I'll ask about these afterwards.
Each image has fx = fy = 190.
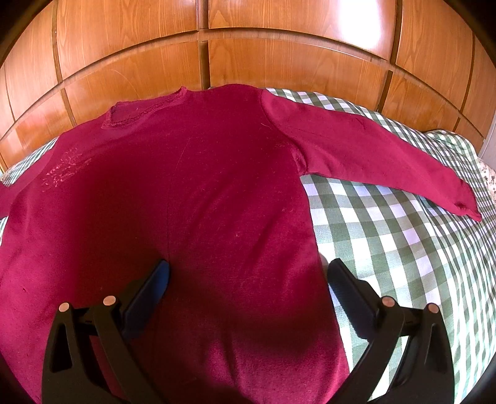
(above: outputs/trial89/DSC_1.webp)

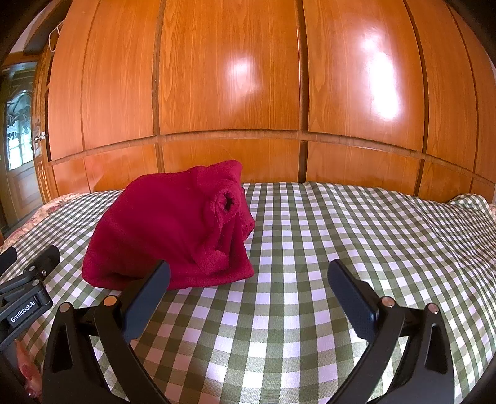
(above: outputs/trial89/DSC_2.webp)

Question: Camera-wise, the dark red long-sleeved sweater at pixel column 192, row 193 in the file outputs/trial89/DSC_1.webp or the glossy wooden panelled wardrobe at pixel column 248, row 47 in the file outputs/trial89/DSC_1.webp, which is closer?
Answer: the dark red long-sleeved sweater

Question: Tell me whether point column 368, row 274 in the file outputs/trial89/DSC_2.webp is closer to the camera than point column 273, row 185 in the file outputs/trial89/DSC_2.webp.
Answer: yes

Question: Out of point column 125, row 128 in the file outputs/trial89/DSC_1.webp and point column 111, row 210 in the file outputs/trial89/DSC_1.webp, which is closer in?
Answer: point column 111, row 210 in the file outputs/trial89/DSC_1.webp

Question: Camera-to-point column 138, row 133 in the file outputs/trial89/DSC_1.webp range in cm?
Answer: approximately 18 centimeters

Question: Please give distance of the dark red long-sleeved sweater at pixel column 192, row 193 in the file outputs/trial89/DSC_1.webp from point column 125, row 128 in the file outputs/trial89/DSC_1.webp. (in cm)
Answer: approximately 16 centimeters

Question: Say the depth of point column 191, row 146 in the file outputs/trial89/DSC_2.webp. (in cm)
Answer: approximately 43 centimeters

